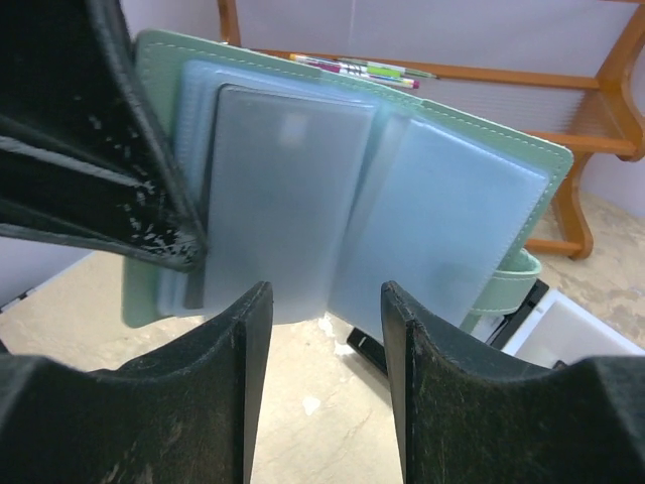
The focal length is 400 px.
- Distance from camera: which is greater, point (190,260) or point (40,441)?
- Point (190,260).
- How much distance separates the camera from point (224,150)?
- 12.0 centimeters.
- i need the depth for point (492,124)
- 13.8 centimeters.
- Any idea how far point (224,150) is from point (446,135)?
- 7.7 centimeters.
